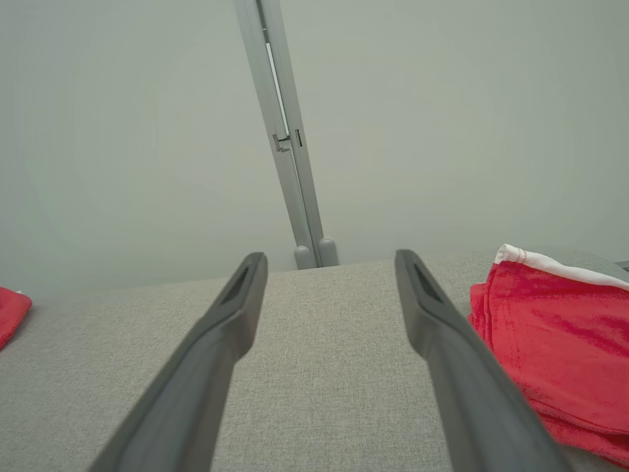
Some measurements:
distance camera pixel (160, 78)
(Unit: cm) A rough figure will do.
60
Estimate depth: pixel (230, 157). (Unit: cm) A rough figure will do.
66
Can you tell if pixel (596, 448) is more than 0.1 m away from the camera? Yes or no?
yes
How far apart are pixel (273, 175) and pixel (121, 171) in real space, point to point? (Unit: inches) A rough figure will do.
13
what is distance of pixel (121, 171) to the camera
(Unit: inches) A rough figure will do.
27
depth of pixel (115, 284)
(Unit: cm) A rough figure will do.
85
